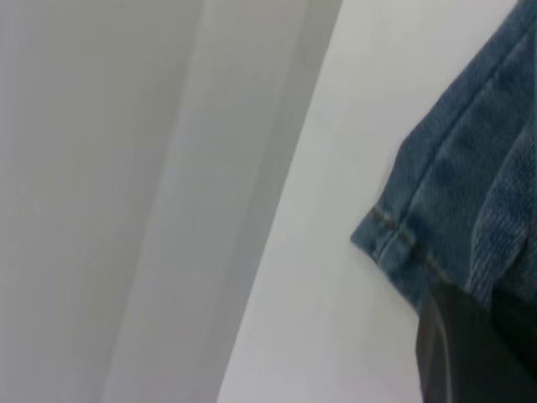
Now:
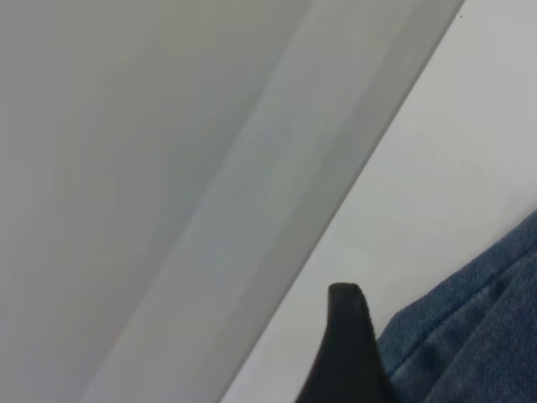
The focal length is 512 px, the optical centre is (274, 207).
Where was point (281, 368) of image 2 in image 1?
[303, 234]
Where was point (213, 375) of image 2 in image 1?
[242, 260]
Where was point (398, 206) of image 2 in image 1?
[386, 36]
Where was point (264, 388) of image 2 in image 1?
[292, 257]
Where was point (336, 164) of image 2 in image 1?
[313, 16]
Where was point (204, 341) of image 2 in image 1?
[225, 231]
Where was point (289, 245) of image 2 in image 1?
[285, 115]
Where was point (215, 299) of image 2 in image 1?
[225, 189]
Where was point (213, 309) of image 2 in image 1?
[226, 199]
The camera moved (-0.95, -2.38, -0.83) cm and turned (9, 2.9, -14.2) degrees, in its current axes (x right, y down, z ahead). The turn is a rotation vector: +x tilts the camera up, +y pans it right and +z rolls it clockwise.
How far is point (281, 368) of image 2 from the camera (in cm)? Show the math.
Match in image 1: (303, 234)
Lens distortion: small
With the camera's turn undone = (303, 234) rotated by (-9, -2.9, 14.2) degrees = (260, 318)
Shift in y = 318 - 368 = -50 px
Pixels from centre = 318 - 207 = 111 px
Depth = (focal length · move down - pixels from centre · move ahead) / shift = (512 · (-2.38) - 111 · (-0.83)) / (-50) = (-1218.56 - (-92.13)) / (-50) = -1126.43 / (-50) = 22.5 cm
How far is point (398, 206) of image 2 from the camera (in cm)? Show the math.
Match in image 1: (386, 36)
Lens distortion: small
With the camera's turn undone = (386, 36) rotated by (-9, -2.9, 14.2) degrees = (383, 150)
Shift in y = 150 - 206 = -56 px
Pixels from centre = 150 - 207 = -57 px
Depth = (focal length · move down - pixels from centre · move ahead) / shift = (512 · (-2.38) - (-57) · (-0.83)) / (-56) = (-1218.56 - 47.31) / (-56) = -1265.87 / (-56) = 22.6 cm
